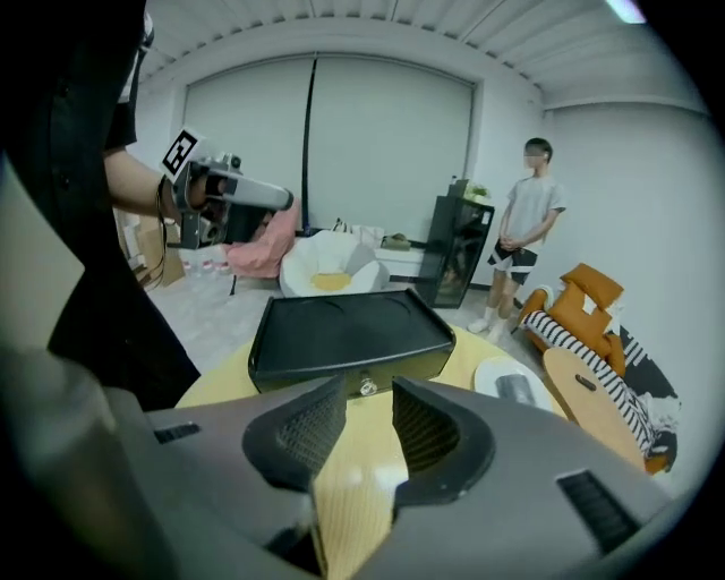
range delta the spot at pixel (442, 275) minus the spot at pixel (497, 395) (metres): 1.28
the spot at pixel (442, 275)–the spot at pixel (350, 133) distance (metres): 1.69
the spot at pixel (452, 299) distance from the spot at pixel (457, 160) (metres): 1.54
